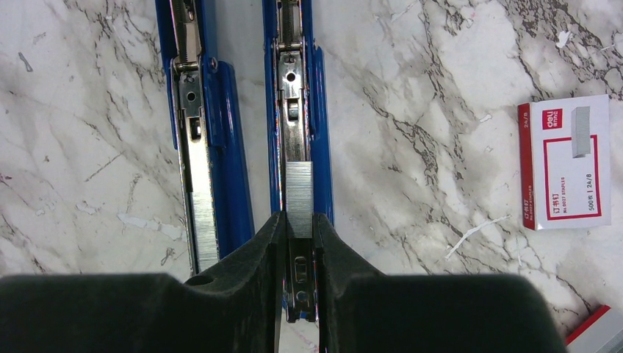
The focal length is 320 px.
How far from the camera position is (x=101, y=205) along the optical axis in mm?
191

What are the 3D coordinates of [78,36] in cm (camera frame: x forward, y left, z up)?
(18.3, 13.6, 8.3)

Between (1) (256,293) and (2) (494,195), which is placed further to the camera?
(2) (494,195)

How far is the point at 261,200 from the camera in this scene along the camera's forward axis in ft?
0.61

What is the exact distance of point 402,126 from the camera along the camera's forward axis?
178 mm

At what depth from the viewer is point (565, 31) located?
16.9 centimetres

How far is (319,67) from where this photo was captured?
0.17 meters

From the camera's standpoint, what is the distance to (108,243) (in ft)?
0.63

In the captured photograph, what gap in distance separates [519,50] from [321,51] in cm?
10.7

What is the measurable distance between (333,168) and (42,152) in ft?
0.57

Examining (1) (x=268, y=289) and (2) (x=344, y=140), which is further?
(2) (x=344, y=140)

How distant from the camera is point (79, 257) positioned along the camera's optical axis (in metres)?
0.20

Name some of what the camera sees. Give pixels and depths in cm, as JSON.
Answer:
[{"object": "desk", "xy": [440, 88], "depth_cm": 17.5}, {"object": "staple box", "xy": [565, 165], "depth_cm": 16.4}]

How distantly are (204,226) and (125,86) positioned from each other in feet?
0.32

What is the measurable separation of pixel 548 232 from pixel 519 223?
0.02 meters

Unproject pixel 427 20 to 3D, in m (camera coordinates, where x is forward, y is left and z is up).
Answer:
(0.172, -0.062, 0.085)

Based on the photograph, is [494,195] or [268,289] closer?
[268,289]

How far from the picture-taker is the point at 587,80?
17.0 cm
